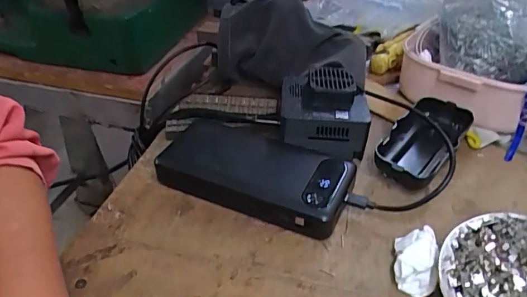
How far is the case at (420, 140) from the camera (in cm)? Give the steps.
Edge pixels: (452, 103), (393, 179)
Real size ≈ 8.3 cm
Apparent size = √((452 − 393)² + (179 − 103)²) = 96 px
Focal length ≈ 440 px
Depth = focal length × real size / apparent size = 440 × 8.3 / 96 = 38.0 cm
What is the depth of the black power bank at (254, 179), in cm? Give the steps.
Edge pixels: (167, 146), (344, 205)
Real size ≈ 15.2 cm
Apparent size = √((344 − 167)² + (205 − 146)²) = 187 px
Depth = focal length × real size / apparent size = 440 × 15.2 / 187 = 35.8 cm
